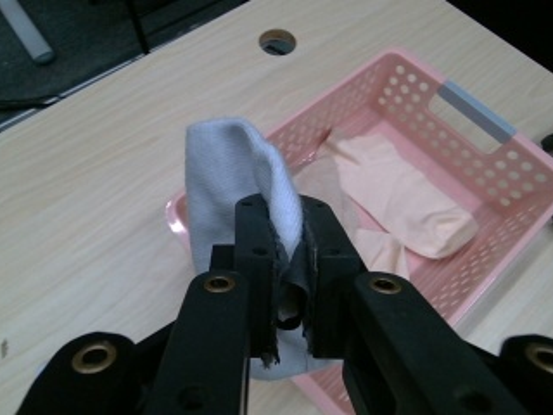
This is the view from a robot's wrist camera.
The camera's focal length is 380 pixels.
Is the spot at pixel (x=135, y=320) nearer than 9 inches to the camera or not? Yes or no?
no
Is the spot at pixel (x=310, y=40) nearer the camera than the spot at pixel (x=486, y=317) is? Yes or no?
no
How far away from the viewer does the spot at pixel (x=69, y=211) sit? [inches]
14.6 inches
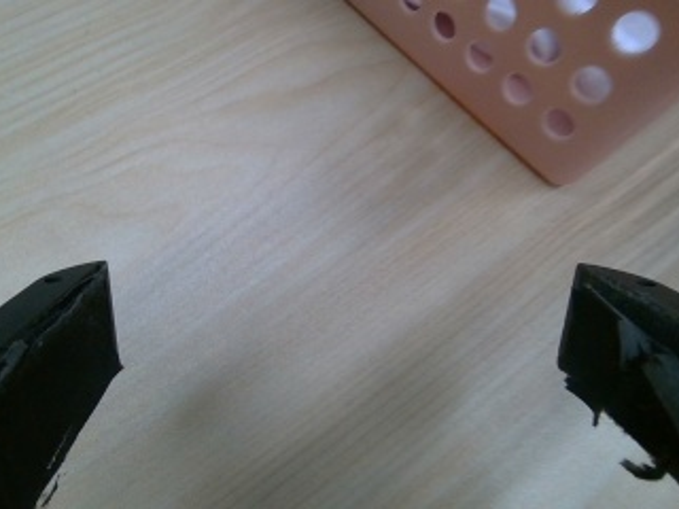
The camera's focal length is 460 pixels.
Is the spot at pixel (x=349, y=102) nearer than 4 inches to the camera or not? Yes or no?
no
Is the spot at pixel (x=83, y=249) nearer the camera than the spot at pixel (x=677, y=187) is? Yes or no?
yes
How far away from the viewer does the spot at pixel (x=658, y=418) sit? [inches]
2.8 inches
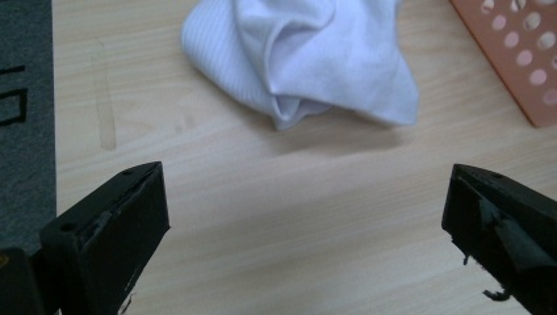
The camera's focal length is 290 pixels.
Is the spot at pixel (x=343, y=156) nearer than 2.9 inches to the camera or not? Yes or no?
no
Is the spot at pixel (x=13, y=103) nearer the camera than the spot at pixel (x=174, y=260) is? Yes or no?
no
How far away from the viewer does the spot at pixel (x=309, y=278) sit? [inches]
6.2 inches
